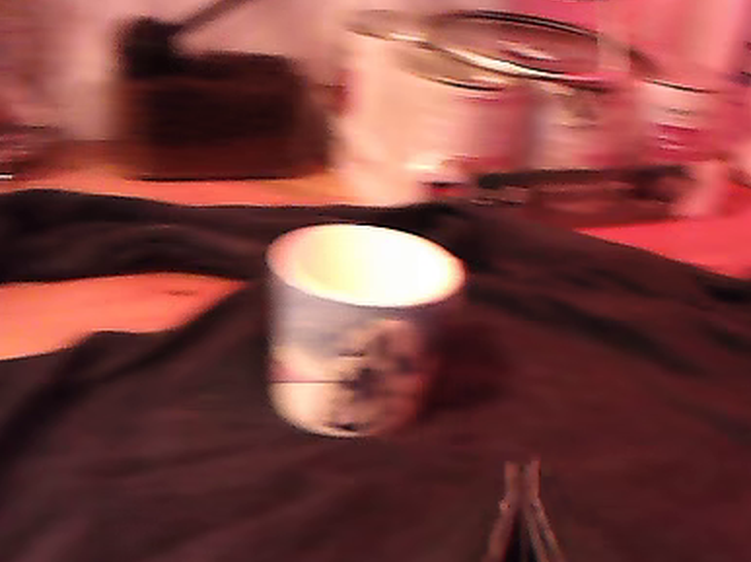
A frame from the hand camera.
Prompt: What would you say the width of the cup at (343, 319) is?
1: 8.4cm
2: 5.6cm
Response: 1

